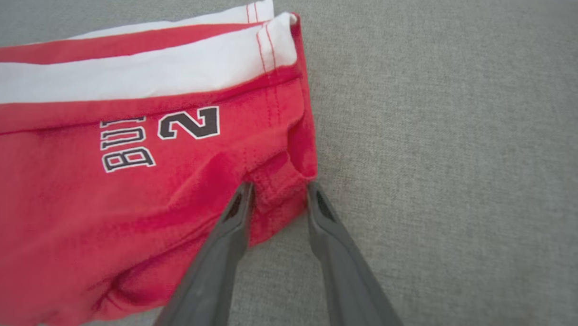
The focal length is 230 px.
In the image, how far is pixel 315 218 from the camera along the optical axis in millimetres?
76

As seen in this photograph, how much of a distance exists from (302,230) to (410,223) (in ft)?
0.14

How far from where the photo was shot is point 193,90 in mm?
107

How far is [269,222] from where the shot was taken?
94 mm

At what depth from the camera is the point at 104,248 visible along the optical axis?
85mm

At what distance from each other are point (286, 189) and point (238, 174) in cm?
2.0

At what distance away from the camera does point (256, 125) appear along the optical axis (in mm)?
104

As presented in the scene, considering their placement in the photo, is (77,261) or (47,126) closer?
(77,261)

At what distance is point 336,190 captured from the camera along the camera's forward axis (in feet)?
0.33

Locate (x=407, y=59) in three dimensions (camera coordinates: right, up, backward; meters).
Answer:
(0.064, 0.056, -0.126)

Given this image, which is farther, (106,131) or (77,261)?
(106,131)

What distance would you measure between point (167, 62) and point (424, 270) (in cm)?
14.7

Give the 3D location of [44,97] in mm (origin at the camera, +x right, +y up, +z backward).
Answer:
(-119, 32, -107)

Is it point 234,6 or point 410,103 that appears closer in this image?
point 410,103

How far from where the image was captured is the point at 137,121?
11.0 cm

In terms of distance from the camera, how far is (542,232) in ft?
0.30

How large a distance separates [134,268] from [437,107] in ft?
0.49
